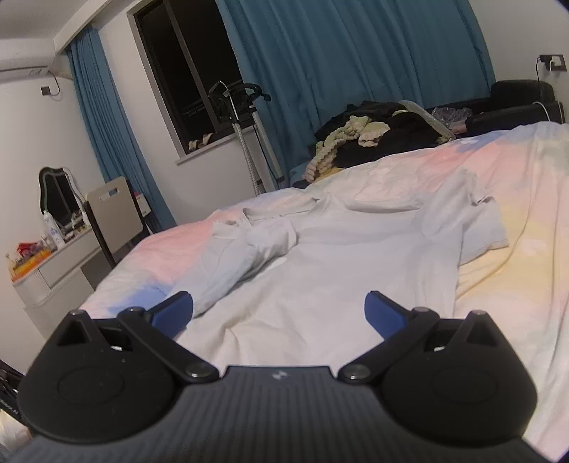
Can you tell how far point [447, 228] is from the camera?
30 centimetres
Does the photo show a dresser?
yes
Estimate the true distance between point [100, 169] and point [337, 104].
190 centimetres
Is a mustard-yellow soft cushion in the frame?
no
